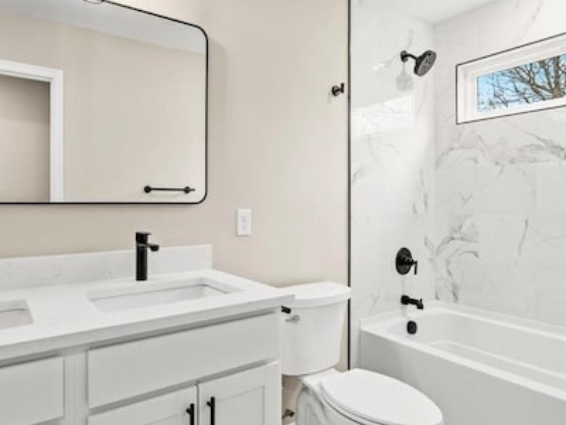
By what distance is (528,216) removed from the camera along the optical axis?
8.17 ft

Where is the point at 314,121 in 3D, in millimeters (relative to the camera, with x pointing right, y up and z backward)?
(157, 474, -2187)

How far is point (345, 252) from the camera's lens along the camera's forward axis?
2.35 m

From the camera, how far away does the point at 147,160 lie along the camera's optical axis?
5.28 feet

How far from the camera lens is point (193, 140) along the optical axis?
1.72m

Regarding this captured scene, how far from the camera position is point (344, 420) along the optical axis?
5.16 ft

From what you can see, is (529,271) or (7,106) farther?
(529,271)

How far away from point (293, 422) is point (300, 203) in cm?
109

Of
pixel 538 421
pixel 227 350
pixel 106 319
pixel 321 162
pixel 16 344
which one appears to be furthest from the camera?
pixel 321 162

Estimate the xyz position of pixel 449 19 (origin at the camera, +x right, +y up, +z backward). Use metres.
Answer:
(1.08, 1.27, -2.85)

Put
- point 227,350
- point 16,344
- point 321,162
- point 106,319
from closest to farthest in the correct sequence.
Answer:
1. point 16,344
2. point 106,319
3. point 227,350
4. point 321,162

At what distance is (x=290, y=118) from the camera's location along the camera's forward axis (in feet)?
6.82

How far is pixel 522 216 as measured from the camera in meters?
2.51

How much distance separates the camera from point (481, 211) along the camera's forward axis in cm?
269

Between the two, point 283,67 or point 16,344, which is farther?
point 283,67

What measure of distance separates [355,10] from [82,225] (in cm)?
187

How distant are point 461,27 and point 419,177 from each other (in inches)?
39.2

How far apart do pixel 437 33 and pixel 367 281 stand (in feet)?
5.76

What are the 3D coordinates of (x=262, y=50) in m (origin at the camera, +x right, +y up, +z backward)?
(-0.10, 0.76, -1.96)

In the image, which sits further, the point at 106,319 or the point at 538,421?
the point at 538,421

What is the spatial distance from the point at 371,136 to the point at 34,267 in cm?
187

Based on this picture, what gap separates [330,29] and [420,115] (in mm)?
927

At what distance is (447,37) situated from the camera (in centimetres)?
287
